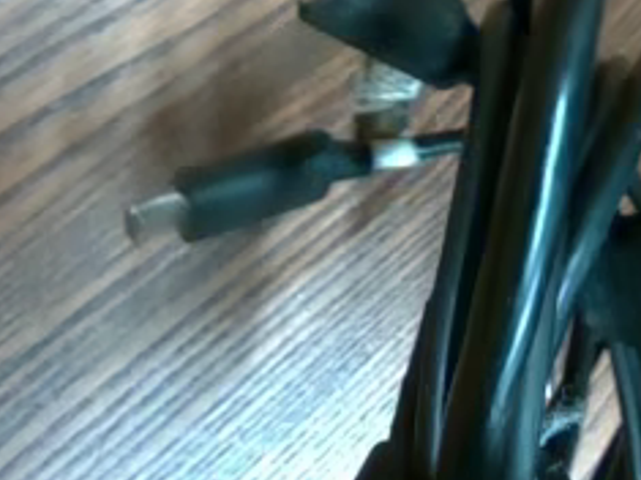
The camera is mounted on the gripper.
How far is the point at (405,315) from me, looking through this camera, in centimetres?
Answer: Approx. 23.2 cm.
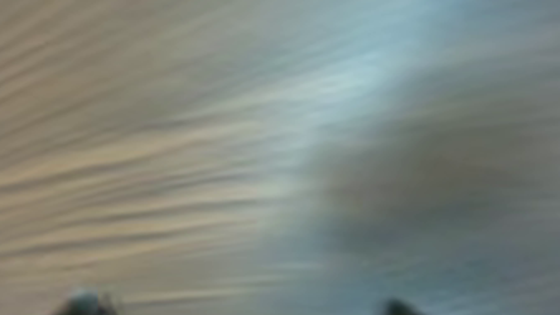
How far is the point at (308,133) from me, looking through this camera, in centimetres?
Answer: Approx. 20.8 cm.
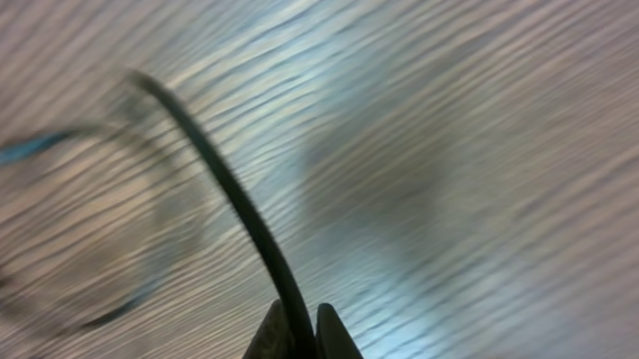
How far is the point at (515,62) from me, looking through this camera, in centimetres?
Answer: Approx. 19.3 cm.
